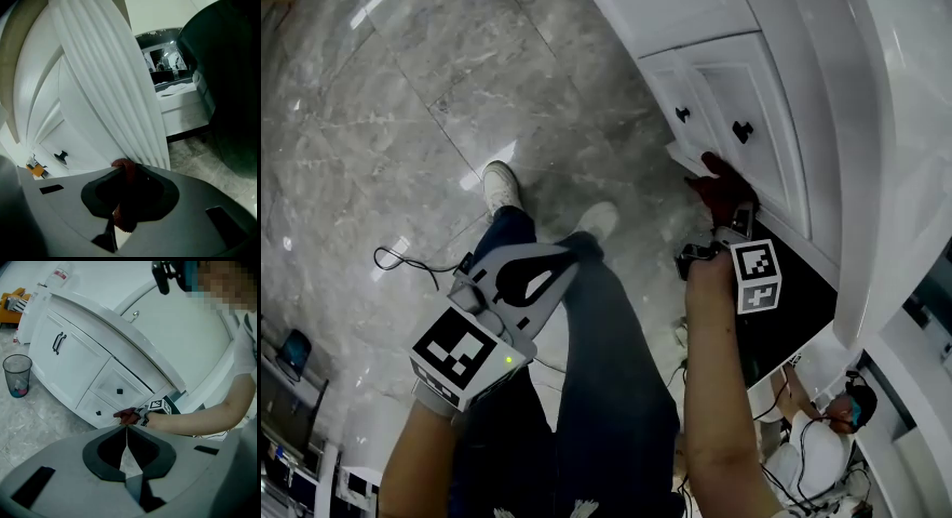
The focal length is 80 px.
How far is point <183, 348> to the cabinet @ <76, 359>, in centimeters?
117.0 centimetres
How far is the cabinet @ <76, 359> from me, looking through this camera, in centimeters?
32.5 centimetres
Measure how far the cloth @ <126, 415> and point <159, 329> are from each other. (Unit: centimeters)
100.7 centimetres
Depth check: is point <159, 329> in front of point <122, 319> from the camera's point of view? Write 1 for yes and 0 for no.
0
What depth does the camera see the cloth @ <126, 415> at, in centimeters?
42.8 centimetres
Find the distance between point <189, 378> and the camera. (Unit: centimeters)
95.7 centimetres
